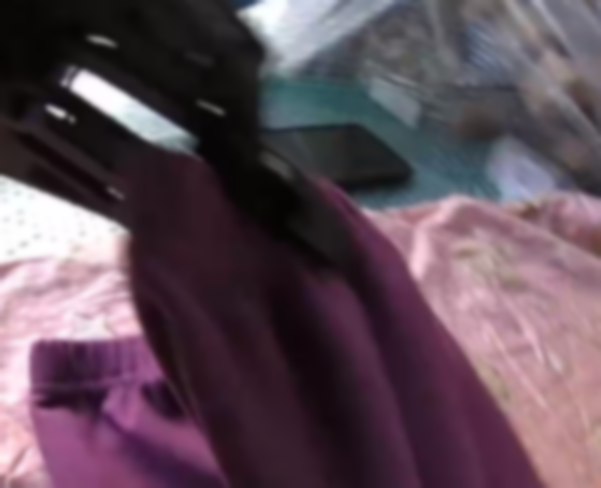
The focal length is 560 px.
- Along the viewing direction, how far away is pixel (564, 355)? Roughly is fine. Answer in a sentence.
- It's roughly 16 in from the lens.
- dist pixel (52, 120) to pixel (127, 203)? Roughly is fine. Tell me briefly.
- Approximately 1 in.
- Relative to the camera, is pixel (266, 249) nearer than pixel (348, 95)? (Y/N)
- Y.
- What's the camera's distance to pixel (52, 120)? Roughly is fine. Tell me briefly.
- Around 4 in.
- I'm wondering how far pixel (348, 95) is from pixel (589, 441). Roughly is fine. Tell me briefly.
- Approximately 17 in.
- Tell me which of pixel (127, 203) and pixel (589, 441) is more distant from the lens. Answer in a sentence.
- Pixel (589, 441) lies farther out.
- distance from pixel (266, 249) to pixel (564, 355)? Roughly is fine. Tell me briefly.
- 14 in
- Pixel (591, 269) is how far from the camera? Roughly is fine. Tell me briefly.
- Maybe 19 in.
